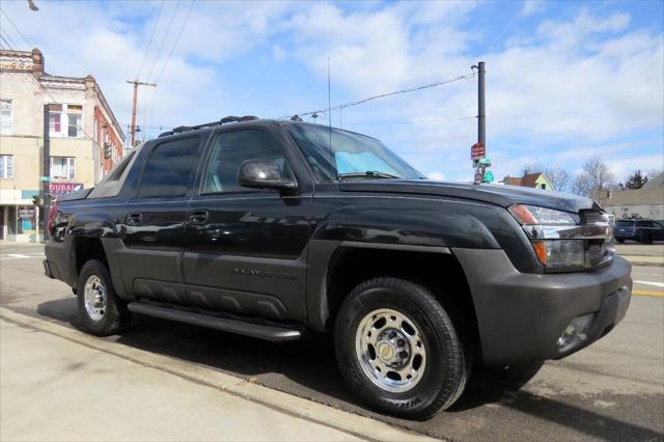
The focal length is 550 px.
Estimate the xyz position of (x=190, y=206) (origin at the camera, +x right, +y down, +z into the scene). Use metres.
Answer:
(-1.15, -0.11, 4.47)

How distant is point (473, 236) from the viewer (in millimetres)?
3016

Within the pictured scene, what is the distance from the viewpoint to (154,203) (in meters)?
4.84

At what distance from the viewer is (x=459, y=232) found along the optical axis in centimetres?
305

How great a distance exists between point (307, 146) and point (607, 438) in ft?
8.68

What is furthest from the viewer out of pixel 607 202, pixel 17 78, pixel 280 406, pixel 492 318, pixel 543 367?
pixel 607 202

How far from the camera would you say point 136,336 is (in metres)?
5.66

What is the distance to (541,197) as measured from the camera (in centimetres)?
318

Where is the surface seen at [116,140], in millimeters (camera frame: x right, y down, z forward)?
(-20260, -7567, 51875)

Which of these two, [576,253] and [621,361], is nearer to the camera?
[576,253]

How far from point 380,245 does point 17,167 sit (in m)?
37.8

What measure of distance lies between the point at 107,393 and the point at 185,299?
1.01m

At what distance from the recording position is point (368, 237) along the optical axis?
11.0ft

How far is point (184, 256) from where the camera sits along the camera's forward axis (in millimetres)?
4445

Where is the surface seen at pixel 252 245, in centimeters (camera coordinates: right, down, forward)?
(-57, 17, 394)

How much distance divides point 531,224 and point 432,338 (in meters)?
0.84

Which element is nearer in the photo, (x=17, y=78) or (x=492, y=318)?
(x=492, y=318)

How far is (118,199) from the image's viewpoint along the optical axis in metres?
5.32

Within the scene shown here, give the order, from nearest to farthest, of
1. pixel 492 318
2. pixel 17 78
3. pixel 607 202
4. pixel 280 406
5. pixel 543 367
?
pixel 492 318
pixel 280 406
pixel 543 367
pixel 17 78
pixel 607 202

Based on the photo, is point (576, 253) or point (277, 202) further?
point (277, 202)

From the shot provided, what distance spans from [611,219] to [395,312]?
172 cm

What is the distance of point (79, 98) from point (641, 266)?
3425cm

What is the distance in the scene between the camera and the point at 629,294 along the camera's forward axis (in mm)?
3609
